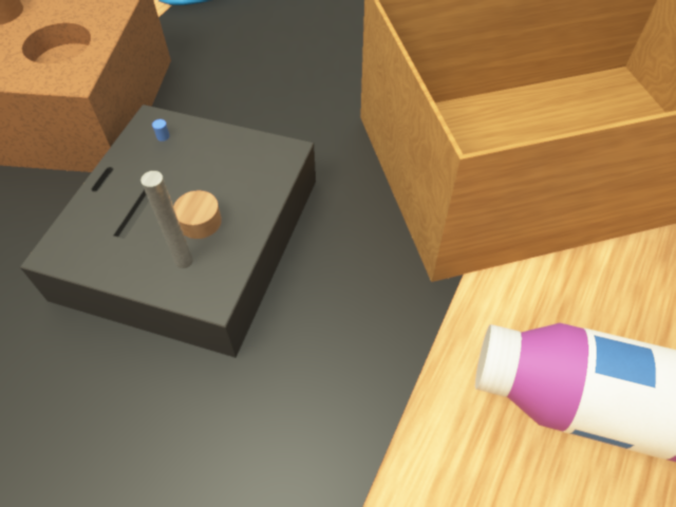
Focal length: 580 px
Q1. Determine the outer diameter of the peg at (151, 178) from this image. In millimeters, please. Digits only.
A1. 8

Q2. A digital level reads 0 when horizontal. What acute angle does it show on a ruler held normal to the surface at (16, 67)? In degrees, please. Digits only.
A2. 90

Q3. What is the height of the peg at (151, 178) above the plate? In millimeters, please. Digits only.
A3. 58

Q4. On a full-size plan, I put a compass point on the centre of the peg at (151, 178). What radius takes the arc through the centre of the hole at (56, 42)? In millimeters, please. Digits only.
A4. 160

